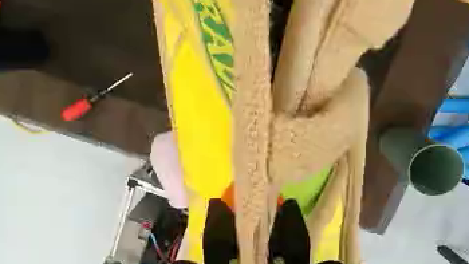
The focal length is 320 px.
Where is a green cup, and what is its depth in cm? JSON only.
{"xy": [428, 164], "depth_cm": 55.1}
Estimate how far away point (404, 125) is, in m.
0.65
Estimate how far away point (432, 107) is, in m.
0.63
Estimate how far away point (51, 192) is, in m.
1.37
